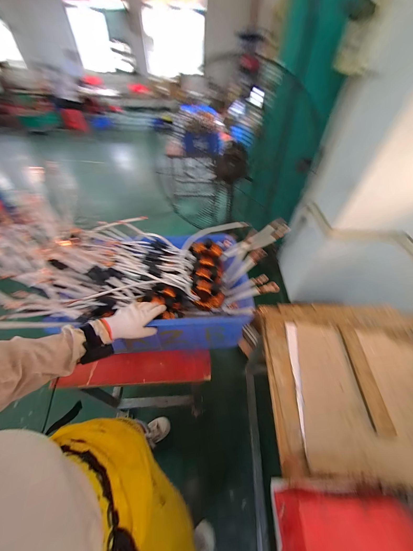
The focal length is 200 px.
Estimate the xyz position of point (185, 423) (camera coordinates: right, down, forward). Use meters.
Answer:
(-0.117, 0.817, 1.085)

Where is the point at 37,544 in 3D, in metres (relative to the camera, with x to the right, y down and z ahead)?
(-0.142, 0.225, 0.164)

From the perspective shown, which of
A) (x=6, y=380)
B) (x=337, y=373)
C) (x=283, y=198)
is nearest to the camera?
(x=6, y=380)

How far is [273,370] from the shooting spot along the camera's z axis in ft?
2.08

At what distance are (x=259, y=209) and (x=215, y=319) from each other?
1.75 metres

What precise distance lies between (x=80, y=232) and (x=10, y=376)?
569 millimetres

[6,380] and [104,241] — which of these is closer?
[6,380]

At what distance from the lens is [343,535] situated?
0.33 metres

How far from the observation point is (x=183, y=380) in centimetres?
64.5

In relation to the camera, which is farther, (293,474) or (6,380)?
(293,474)

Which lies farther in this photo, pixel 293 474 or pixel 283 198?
pixel 283 198

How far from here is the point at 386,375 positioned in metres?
0.62

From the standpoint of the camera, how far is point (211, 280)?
0.72 meters

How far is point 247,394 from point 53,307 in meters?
1.04

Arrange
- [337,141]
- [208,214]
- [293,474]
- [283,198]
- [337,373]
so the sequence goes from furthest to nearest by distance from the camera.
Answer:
[208,214], [283,198], [337,141], [337,373], [293,474]

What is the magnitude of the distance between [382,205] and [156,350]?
1.23 m

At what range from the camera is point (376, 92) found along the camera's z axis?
83.5cm

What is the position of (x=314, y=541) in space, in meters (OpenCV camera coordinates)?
(0.185, 0.458, 0.338)

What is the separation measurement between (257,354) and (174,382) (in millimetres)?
739

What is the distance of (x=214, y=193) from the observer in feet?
8.65

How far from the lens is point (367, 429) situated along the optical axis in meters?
0.51

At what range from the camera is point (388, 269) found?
3.408 ft

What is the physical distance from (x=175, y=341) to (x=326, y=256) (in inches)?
42.66
